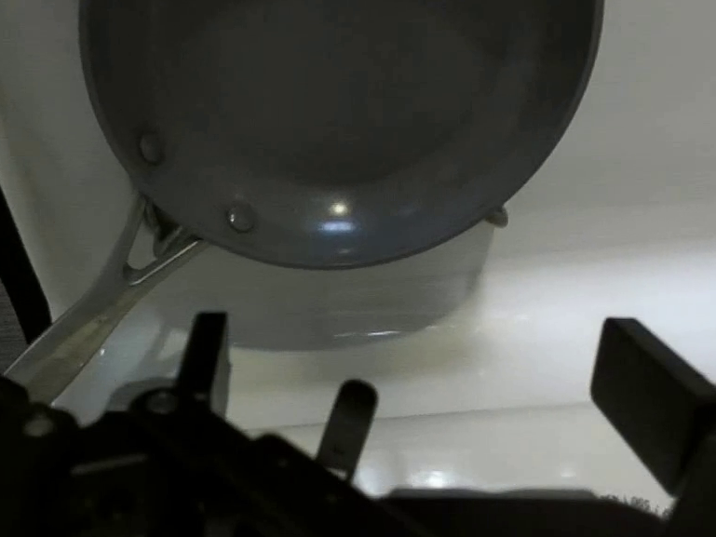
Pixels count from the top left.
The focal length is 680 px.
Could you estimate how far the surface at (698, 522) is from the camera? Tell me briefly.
Roughly 82 mm from the viewpoint.
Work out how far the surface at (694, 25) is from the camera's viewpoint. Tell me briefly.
364 mm or so.
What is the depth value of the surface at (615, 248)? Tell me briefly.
I'd say 443 mm.
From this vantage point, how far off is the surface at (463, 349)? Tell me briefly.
Looks like 480 mm.
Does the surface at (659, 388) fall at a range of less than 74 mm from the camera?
no
